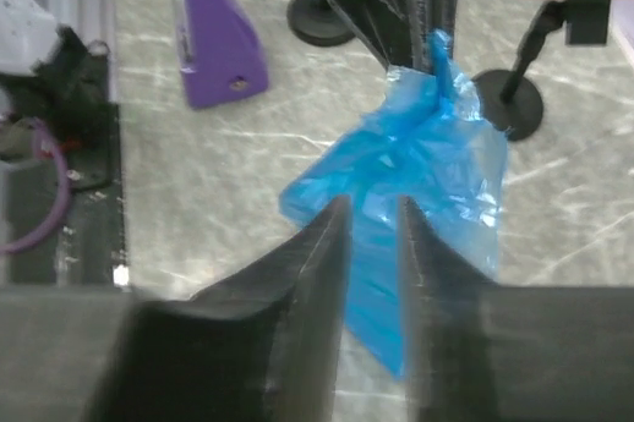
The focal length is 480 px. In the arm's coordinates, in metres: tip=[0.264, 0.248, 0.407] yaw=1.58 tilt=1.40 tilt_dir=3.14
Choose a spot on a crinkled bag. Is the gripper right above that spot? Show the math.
Crinkled bag: at (425, 147)
Going straight down, the gripper lands at: (364, 358)
Error right in the picture ≈ 0.019 m
Error up in the picture ≈ 0.031 m
Picture right, in the arm's axes = (cos(yaw), sin(yaw)) = (cos(1.58), sin(1.58)) = (-0.009, 1.000)
Picture up, in the arm's axes = (-sin(yaw), cos(yaw)) = (-1.000, -0.009)
Move = error right × picture right + error up × picture up = 0.019 × (-0.009, 1.000) + 0.031 × (-1.000, -0.009) = (-0.031, 0.019) m
New position = tip + move = (0.264, 0.248) + (-0.031, 0.019) = (0.233, 0.267) m
Distance to move = √((-0.031)² + 0.019²) = 0.036 m
Lined up (within 0.02 m)? 0.036 ≥ 0.02, so no
